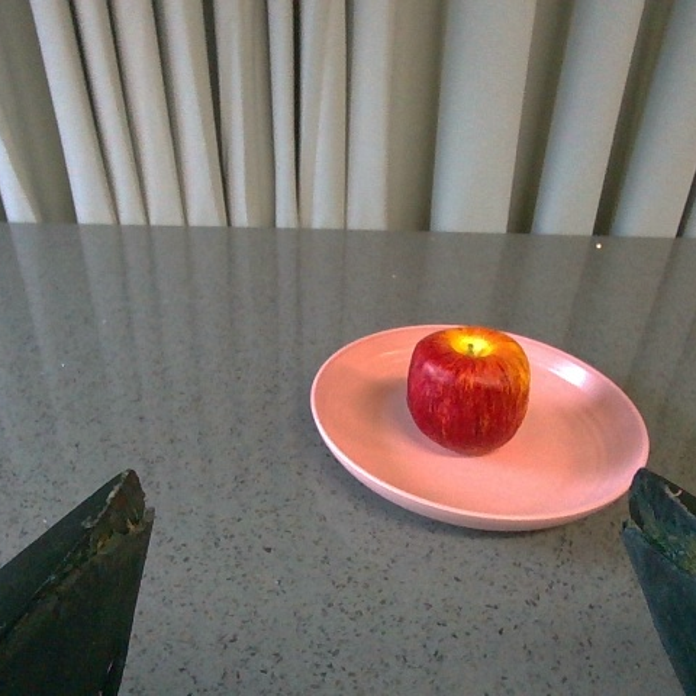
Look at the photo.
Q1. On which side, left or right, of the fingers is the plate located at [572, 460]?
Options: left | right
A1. right

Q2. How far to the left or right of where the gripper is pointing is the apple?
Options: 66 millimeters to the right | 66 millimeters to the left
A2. 66 millimeters to the right

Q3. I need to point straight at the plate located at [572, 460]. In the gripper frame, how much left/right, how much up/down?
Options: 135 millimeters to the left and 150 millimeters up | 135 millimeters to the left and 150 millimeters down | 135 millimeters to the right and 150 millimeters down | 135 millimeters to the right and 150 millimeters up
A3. 135 millimeters to the right and 150 millimeters down

